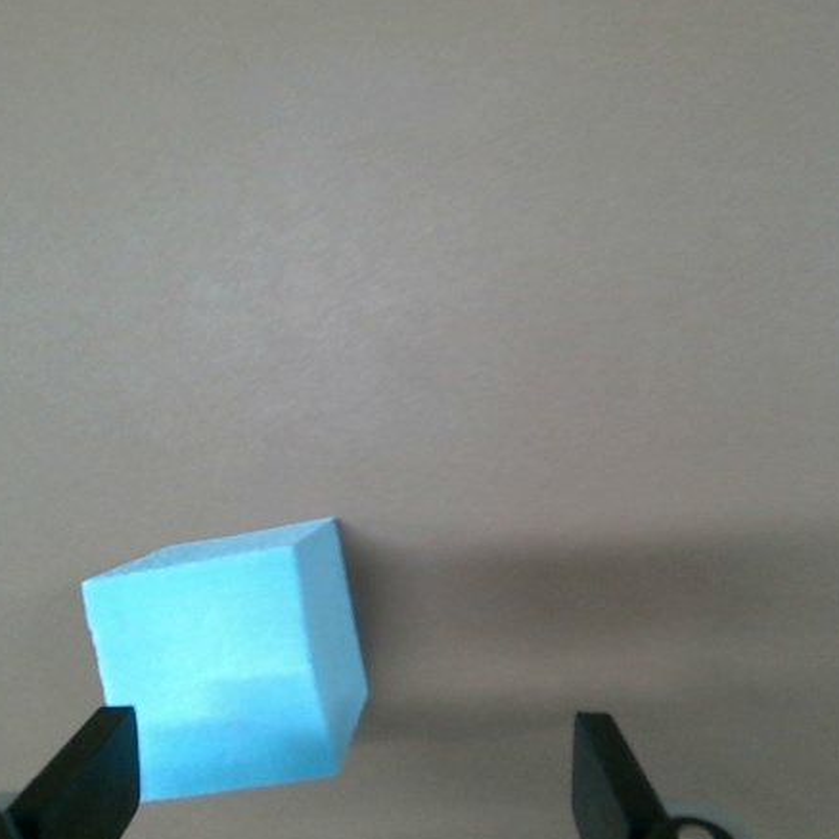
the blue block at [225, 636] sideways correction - 3.8 centimetres to the left
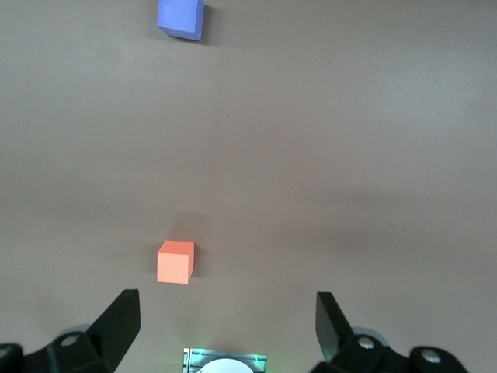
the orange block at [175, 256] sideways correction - 12.9 centimetres to the left
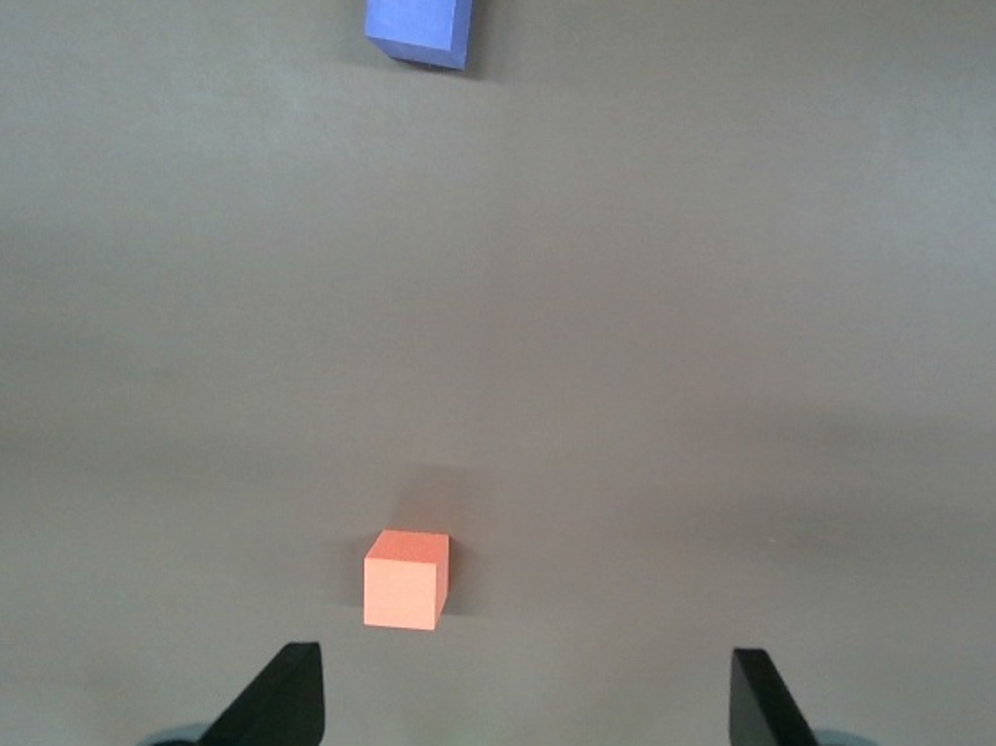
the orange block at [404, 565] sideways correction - 12.9 centimetres to the left
